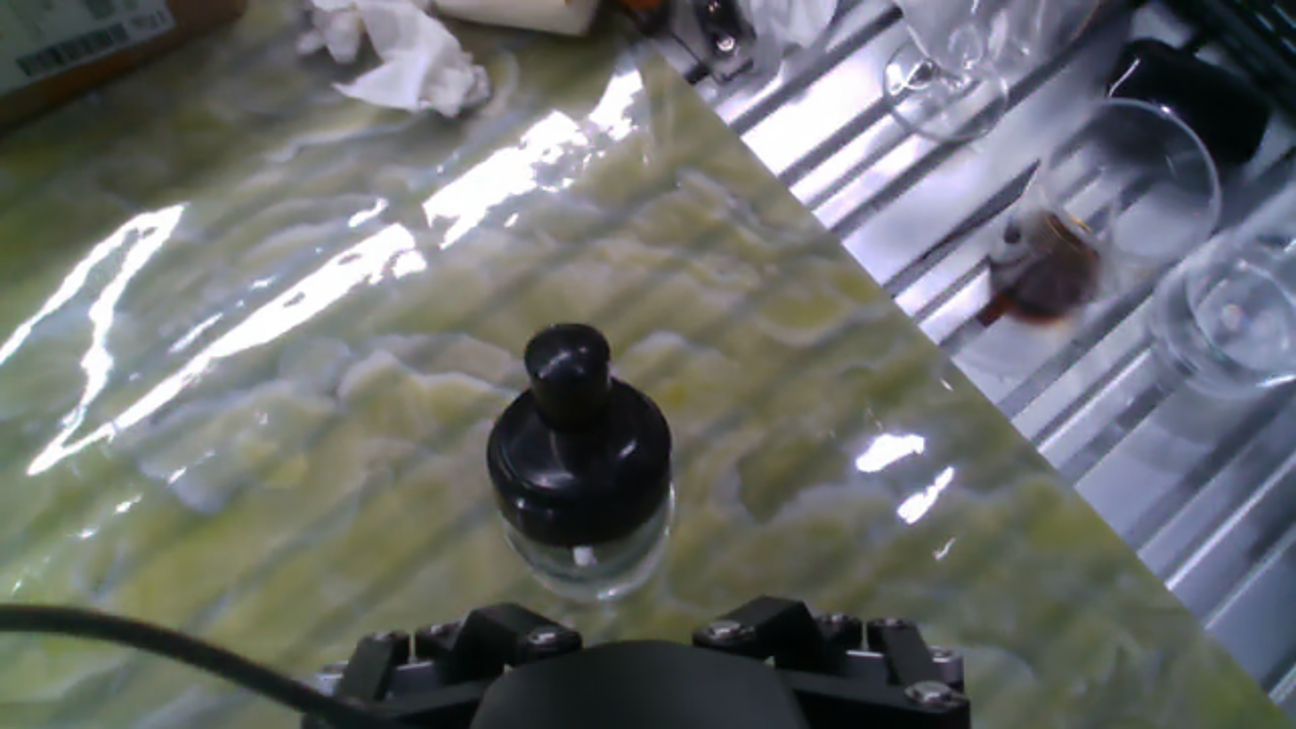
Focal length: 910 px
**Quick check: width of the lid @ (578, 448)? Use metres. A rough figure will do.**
About 0.06 m.

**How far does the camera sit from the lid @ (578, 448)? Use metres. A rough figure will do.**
About 0.30 m.

